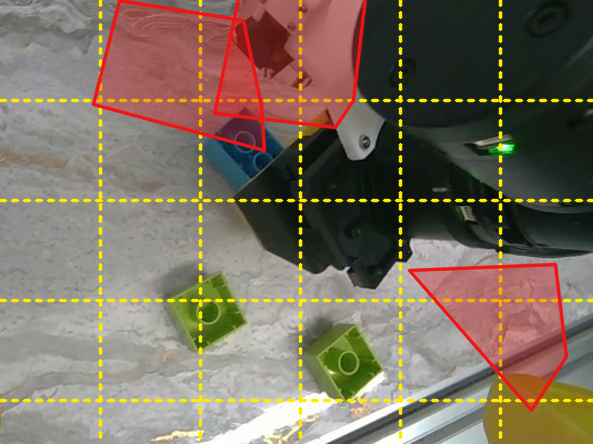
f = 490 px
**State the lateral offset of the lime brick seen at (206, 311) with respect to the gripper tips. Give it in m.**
left by 0.017 m

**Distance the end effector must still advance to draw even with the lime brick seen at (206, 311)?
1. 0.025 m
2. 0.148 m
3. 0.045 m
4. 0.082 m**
2. 0.148 m

